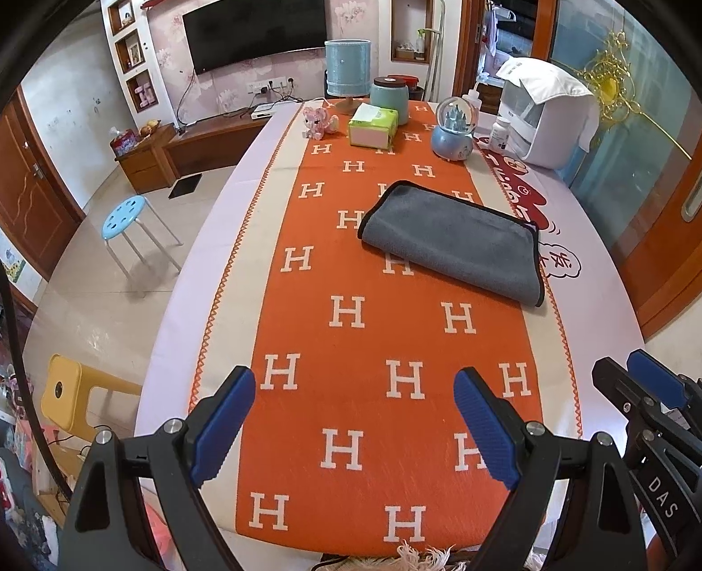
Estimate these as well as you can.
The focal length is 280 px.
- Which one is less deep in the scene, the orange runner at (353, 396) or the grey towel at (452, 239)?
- For the orange runner at (353, 396) versus the grey towel at (452, 239), closer to the camera is the orange runner.
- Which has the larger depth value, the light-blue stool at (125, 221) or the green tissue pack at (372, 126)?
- Comparing the green tissue pack at (372, 126) and the light-blue stool at (125, 221), the more distant object is the light-blue stool.
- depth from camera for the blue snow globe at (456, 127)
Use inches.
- From where the picture was taken, the blue snow globe at (456, 127) is about 20.2 inches away.
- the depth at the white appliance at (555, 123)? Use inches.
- The depth at the white appliance at (555, 123) is 17.8 inches.
